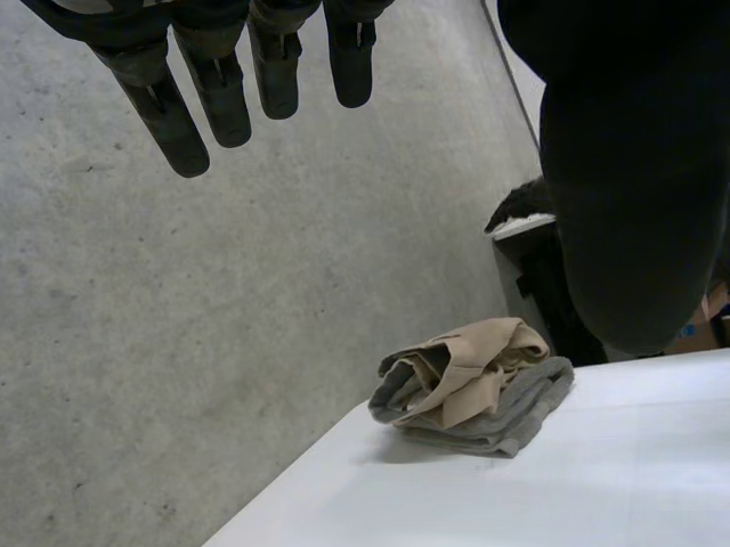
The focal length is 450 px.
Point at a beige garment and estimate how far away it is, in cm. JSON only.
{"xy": [462, 367], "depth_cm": 52.9}
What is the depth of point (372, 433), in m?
0.76
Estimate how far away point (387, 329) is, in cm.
108.7
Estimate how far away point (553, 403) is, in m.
0.59
